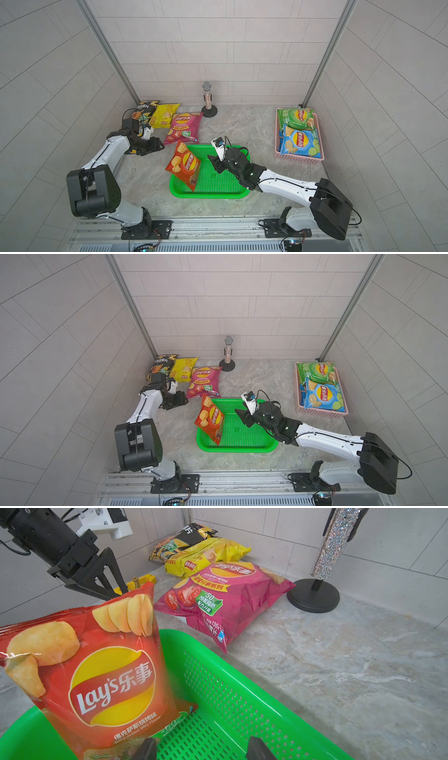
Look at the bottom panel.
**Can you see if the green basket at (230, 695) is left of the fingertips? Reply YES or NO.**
NO.

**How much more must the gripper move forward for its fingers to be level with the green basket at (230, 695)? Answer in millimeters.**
111

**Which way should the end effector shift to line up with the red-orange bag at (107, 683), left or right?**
left

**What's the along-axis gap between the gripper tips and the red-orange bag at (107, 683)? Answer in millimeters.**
84

